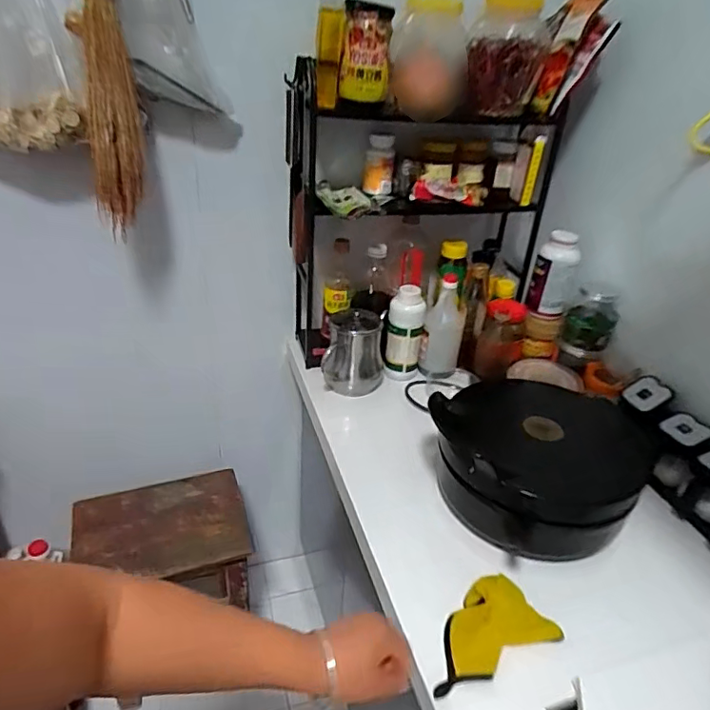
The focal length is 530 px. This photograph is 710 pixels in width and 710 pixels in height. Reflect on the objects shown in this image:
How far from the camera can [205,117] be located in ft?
3.060

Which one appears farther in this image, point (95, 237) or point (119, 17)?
point (95, 237)

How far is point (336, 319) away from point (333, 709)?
95.3 centimetres

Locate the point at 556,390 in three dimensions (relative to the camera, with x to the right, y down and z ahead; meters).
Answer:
(0.351, 0.062, 0.923)

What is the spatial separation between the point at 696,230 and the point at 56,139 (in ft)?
3.467

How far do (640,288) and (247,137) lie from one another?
2.617 feet

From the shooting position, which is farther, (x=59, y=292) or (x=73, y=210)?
(x=59, y=292)

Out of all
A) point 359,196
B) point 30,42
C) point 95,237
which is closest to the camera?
point 30,42

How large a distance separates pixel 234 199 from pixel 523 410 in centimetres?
71.8

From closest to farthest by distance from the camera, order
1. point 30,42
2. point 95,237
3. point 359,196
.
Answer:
point 30,42 < point 359,196 < point 95,237

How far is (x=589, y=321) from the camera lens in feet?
3.467

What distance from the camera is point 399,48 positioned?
3.024ft

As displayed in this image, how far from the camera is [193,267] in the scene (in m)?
1.215

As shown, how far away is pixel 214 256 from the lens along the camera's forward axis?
120.2 centimetres

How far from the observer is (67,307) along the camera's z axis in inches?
49.43

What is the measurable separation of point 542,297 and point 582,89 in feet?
1.396

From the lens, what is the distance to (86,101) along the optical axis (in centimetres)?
82.4

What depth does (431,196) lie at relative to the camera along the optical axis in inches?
40.99

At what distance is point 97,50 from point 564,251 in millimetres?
902

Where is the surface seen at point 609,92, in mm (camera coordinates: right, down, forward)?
(509, -525, 1058)

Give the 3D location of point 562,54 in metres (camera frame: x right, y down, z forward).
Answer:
(0.379, -0.550, 0.969)

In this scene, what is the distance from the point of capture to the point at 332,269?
1.094 m

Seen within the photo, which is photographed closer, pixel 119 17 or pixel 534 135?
pixel 119 17
